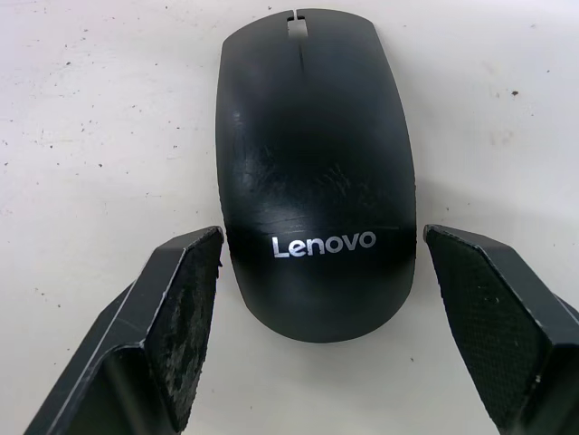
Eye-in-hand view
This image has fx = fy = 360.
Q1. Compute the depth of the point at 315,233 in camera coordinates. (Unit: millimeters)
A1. ~90mm.

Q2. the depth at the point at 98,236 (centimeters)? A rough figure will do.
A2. ~11cm.

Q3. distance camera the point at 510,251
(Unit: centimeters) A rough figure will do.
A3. ~7cm.

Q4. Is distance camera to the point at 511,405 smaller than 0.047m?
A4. No.

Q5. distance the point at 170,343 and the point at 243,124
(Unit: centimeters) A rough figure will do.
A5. ~6cm.

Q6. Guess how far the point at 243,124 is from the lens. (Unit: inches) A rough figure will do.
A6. ~4in.

